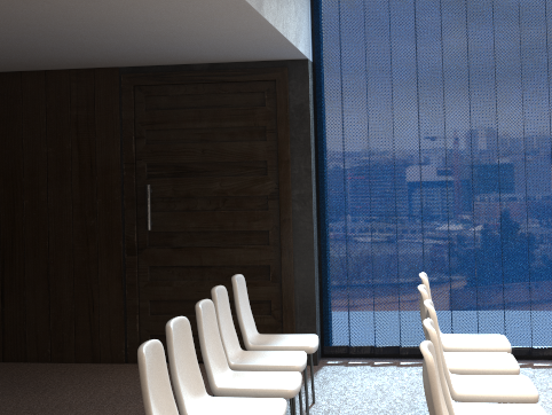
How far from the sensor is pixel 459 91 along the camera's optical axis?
321 inches

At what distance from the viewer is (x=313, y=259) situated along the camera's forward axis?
8164 mm

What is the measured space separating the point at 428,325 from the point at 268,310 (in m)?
3.65

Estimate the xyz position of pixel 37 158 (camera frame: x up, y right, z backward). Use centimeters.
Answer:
(41, -202, -839)

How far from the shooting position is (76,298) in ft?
27.6

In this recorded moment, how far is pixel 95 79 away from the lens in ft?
27.2

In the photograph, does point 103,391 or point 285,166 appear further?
point 285,166

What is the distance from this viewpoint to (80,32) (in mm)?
5945

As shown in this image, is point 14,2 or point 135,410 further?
point 135,410

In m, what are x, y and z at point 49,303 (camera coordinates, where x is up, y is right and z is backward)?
(-0.80, -1.90, -8.46)

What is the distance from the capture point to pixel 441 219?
8.24 meters

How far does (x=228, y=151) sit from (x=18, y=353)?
2.46 metres

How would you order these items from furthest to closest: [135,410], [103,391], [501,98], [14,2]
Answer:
[501,98]
[103,391]
[135,410]
[14,2]

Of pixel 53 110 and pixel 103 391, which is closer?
pixel 103 391

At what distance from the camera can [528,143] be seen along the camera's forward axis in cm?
809

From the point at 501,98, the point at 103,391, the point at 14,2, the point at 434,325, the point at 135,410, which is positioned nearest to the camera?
the point at 14,2

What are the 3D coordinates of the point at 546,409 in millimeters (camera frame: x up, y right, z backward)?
(-1293, 1744, -6745)

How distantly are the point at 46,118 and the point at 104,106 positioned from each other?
1.73 feet

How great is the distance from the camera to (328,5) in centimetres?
825

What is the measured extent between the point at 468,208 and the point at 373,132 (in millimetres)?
970

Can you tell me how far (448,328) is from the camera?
828cm

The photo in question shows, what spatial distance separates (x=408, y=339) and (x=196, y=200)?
2.05m

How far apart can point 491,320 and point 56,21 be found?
4.49m
